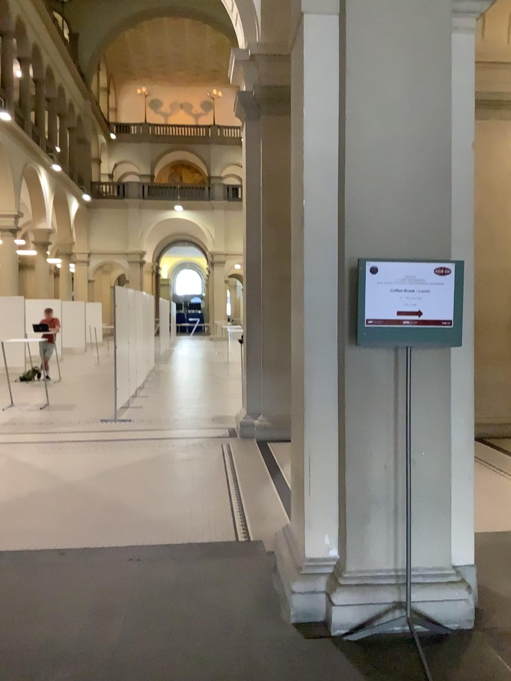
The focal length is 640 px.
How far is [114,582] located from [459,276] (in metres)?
2.55

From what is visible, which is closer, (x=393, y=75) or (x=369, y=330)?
(x=369, y=330)

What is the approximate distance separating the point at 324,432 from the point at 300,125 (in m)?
1.60

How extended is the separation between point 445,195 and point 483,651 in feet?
7.22

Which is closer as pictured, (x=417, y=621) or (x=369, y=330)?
(x=369, y=330)

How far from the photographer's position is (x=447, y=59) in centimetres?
326

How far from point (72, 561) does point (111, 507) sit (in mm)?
761

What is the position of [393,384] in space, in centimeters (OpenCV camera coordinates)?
(68, 21, 317)

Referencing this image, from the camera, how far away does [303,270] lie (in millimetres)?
3346

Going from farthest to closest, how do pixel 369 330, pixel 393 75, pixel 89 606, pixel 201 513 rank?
pixel 201 513 > pixel 89 606 > pixel 393 75 > pixel 369 330

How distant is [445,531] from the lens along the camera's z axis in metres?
3.39

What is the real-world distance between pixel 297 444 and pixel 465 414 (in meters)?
0.91

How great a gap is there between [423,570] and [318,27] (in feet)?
9.27

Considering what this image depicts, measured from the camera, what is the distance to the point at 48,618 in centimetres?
333

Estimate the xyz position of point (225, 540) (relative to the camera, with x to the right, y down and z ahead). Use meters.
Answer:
(-0.20, 1.34, 4.37)

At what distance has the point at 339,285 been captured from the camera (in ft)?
10.6

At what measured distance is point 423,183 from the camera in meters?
3.22

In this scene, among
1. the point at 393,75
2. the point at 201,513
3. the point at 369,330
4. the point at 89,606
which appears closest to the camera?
the point at 369,330

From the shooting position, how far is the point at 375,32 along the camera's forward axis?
315 cm

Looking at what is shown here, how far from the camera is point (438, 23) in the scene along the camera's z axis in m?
3.20

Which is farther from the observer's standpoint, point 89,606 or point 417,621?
point 89,606

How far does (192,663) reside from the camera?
2922 mm

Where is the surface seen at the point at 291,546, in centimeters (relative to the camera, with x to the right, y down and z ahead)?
(19, 110, 349)
